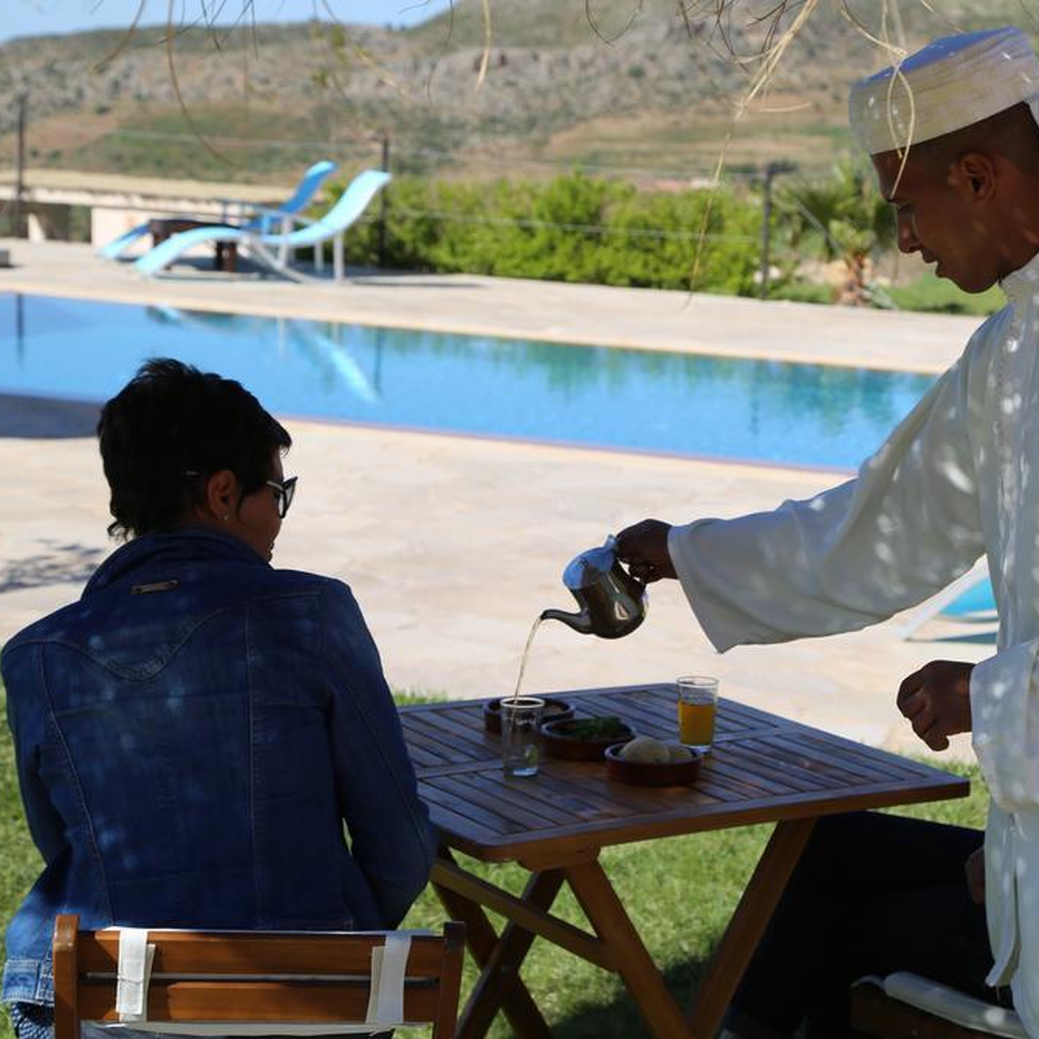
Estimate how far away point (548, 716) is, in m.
2.840
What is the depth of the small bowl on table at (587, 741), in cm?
268.6
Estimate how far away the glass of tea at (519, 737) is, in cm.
260.2
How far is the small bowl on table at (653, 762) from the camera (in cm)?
255.9
